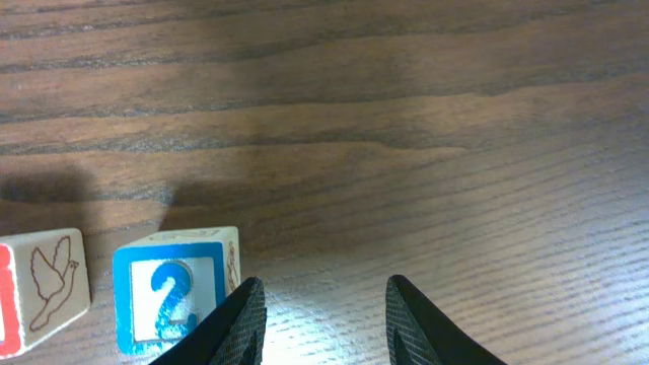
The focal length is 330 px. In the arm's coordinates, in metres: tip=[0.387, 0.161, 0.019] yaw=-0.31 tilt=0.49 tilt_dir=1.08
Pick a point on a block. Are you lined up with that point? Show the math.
Block: at (44, 273)
Going straight down, the gripper lands at: (313, 278)
Gap right in the picture ≈ -0.080 m
Gap up in the picture ≈ 0.008 m
Picture right, in the arm's axes = (cos(yaw), sin(yaw)) = (cos(-0.31), sin(-0.31)) = (0.952, -0.305)
Picture up, in the arm's axes = (-sin(yaw), cos(yaw)) = (0.305, 0.952)
Move = gap right × picture right + gap up × picture up = -0.080 × (0.952, -0.305) + 0.008 × (0.305, 0.952) = (-0.074, 0.032) m
Target = tip + move = (0.387, 0.161) + (-0.074, 0.032) = (0.313, 0.193) m
Distance to move = √((-0.074)² + 0.032²) = 0.081 m
Lined up (within 0.02 m)? 0.081 ≥ 0.02, so no
